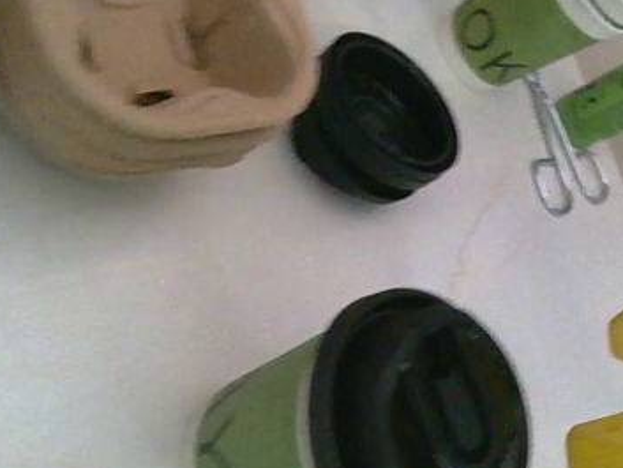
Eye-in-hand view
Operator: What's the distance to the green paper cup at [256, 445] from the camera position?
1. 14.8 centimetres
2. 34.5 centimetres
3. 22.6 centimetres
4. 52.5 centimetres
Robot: 3
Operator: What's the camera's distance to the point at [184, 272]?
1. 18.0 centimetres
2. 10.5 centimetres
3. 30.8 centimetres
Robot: 3
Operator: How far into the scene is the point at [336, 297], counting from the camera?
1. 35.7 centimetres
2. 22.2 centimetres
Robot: 1
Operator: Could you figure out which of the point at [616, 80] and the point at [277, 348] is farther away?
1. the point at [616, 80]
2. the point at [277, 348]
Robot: 1
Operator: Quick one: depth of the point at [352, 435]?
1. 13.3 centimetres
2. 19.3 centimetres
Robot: 2
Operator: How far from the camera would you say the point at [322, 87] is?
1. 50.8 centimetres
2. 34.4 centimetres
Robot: 2
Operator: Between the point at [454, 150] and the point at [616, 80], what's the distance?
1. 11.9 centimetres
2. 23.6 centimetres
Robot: 2
